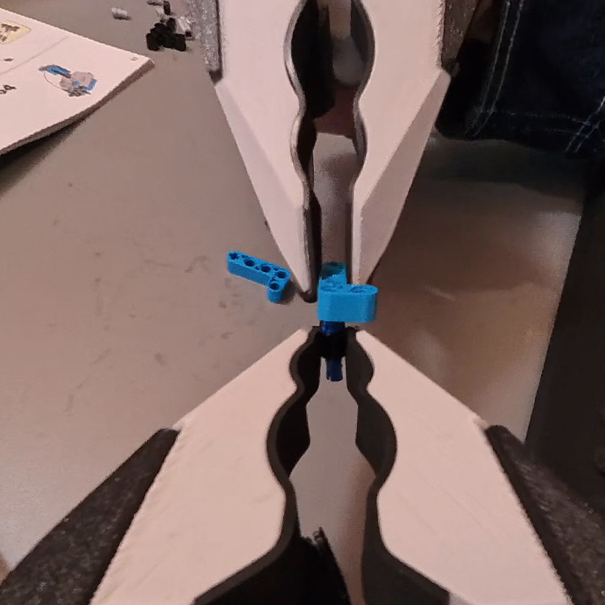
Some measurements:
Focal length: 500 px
| greater camera distance (the point at (0, 72), the point at (70, 388)) | the point at (0, 72) |
| the point at (200, 131) depth from viewpoint | 0.316 meters |
| the point at (77, 400) distance from viewpoint | 0.192 meters |
| nearest pick (the point at (433, 396), the point at (78, 50)) | the point at (433, 396) |
| depth of the point at (459, 88) | 0.273 meters |
